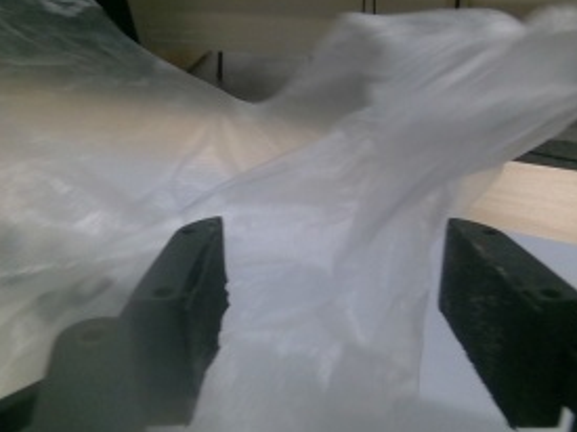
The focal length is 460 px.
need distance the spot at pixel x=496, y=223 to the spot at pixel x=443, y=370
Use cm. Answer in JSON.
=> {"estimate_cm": 13.9}
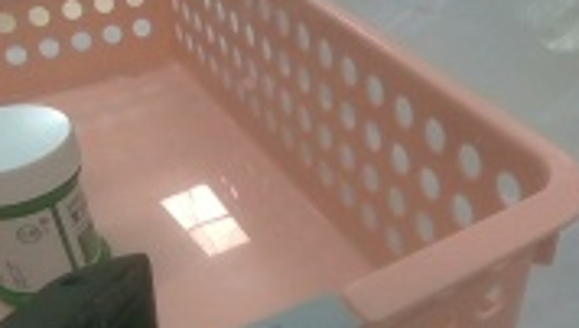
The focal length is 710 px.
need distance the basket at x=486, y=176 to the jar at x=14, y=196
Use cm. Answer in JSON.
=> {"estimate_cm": 13.5}
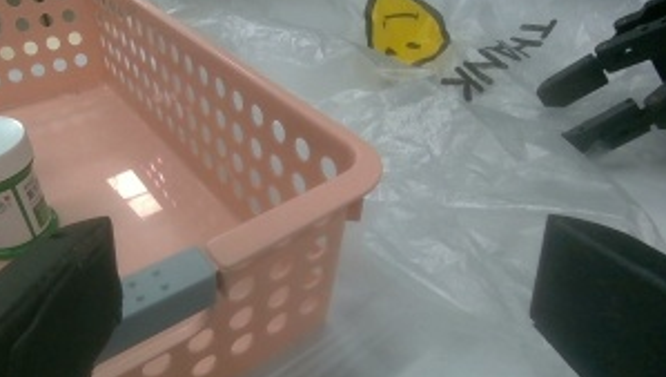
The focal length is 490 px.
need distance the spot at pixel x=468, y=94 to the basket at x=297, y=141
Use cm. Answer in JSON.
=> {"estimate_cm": 22.2}
